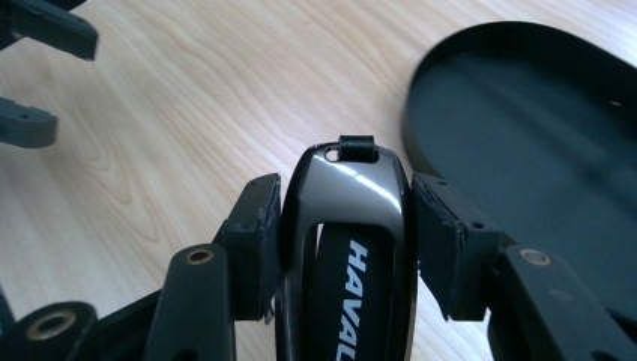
How long would a straight line from the spot at pixel x=350, y=166 to the spot at pixel x=385, y=130 be? I need it in inches. Round it.
about 7 inches
Camera distance of the spot at pixel x=567, y=63? I need it in inches. Round it.
about 10 inches
distance the spot at pixel x=107, y=148 and the spot at pixel x=431, y=134
I need it in inches. Round it.
about 10 inches
how far away is the spot at pixel x=350, y=166 from the camera in this shot
I need it in inches. Round it.
about 4 inches
